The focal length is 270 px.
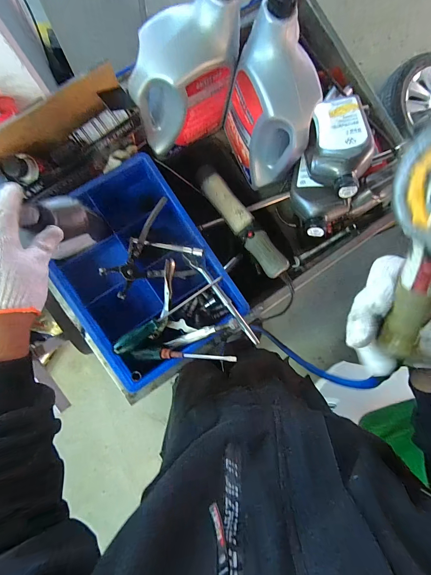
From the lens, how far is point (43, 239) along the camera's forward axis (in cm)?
35.2

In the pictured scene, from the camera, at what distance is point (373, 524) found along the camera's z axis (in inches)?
8.34

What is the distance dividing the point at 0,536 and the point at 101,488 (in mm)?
1397

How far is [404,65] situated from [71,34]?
1593 mm

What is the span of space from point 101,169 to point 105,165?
1.2 centimetres

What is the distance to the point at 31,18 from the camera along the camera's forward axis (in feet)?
4.037

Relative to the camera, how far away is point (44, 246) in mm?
350

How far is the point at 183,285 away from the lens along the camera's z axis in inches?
22.66

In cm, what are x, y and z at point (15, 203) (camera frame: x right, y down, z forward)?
(-24.2, -10.2, 33.1)

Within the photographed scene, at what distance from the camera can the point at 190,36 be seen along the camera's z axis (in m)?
0.416

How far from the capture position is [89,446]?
140.5 centimetres

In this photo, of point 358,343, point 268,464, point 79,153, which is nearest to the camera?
point 358,343

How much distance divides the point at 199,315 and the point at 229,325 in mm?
114

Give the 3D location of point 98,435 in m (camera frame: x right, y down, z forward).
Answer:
(-0.604, 0.765, 1.430)

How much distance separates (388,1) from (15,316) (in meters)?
2.421

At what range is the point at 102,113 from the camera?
49.3 centimetres

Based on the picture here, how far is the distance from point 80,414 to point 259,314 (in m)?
1.294

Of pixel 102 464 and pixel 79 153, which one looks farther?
pixel 102 464

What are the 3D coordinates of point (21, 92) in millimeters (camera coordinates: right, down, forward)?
(-733, -741, 1026)

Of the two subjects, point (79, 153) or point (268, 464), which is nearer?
point (268, 464)

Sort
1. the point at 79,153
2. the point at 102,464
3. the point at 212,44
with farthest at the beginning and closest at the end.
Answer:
the point at 102,464
the point at 79,153
the point at 212,44

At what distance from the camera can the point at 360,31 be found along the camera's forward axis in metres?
1.611

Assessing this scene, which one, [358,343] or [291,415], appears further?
[291,415]
